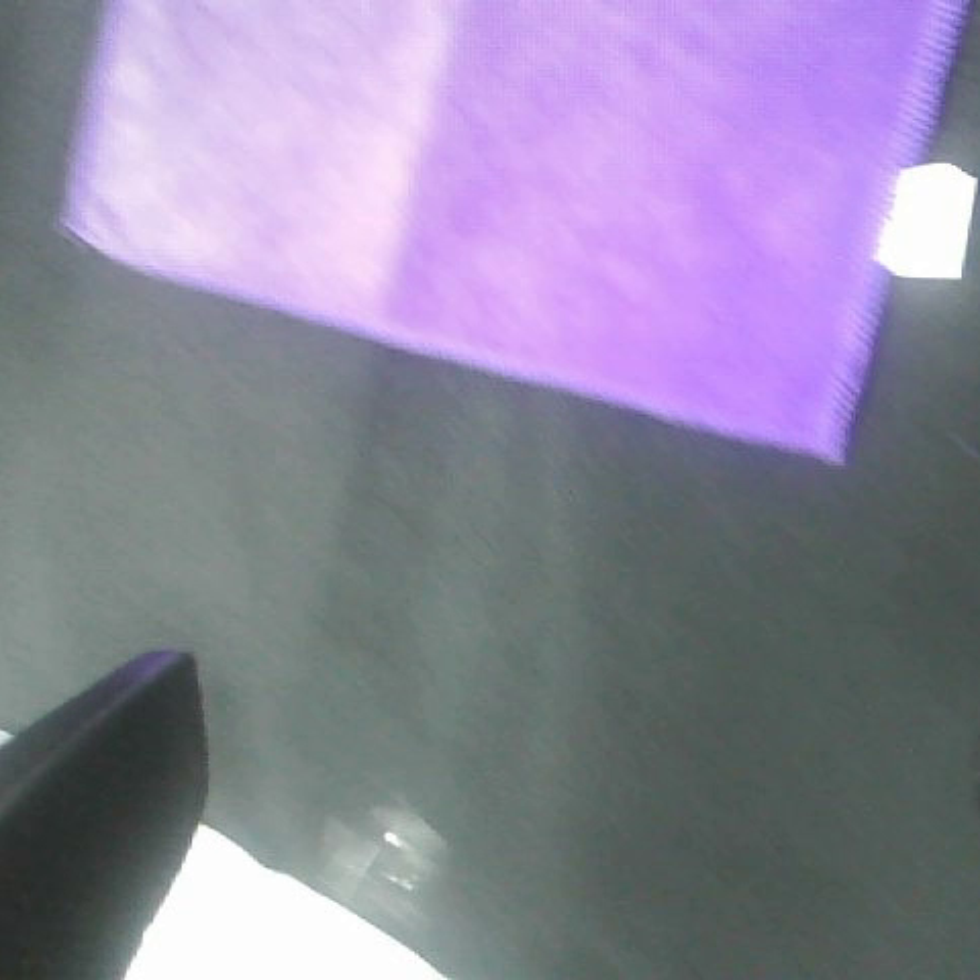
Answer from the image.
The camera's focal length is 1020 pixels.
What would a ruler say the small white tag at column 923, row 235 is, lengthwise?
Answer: roughly 2.7 centimeters
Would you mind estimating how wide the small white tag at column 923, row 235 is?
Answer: roughly 1.9 centimeters
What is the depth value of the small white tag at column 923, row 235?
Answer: roughly 25.3 centimeters
